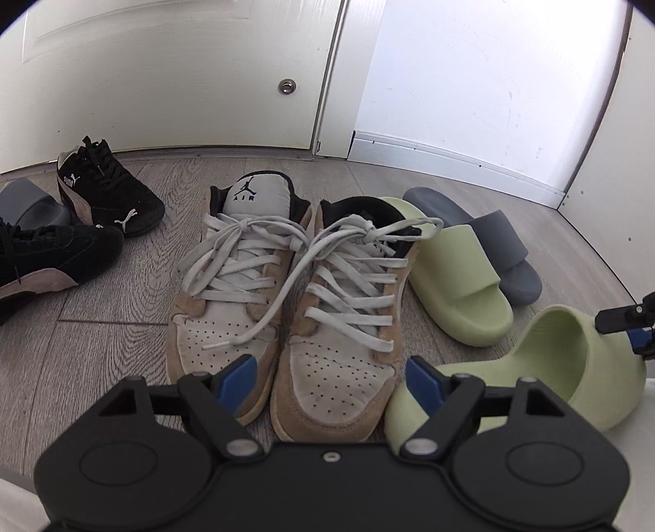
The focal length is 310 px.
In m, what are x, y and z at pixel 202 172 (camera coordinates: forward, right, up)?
(0.446, -0.216, 0.184)

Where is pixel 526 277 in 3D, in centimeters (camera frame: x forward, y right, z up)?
(39.5, 29.1, 1.1)

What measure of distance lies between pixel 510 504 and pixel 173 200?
45.8cm

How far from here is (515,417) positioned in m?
0.065

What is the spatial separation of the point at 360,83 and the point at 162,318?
50.4cm

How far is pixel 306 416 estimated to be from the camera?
187mm

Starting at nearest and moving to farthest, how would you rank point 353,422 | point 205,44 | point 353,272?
point 353,422, point 353,272, point 205,44

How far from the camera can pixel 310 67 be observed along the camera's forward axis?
444 mm

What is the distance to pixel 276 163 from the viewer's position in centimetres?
52.2

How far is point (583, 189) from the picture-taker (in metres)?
0.647

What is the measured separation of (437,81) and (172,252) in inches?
22.14

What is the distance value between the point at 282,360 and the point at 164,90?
0.544 m

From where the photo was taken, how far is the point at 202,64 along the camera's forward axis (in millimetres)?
403

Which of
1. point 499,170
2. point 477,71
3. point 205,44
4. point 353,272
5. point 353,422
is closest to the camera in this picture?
point 353,422

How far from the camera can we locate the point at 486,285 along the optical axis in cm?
29.7

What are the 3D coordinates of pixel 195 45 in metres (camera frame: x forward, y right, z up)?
(0.372, -0.244, 0.423)

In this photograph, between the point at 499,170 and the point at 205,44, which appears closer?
the point at 205,44

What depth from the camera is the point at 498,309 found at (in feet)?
1.034

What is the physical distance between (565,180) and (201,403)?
3.237 ft

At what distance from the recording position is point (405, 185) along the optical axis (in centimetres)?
57.4

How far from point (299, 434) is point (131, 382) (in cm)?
13.6

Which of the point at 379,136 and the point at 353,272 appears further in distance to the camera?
the point at 379,136

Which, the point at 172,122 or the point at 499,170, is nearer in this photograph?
the point at 172,122
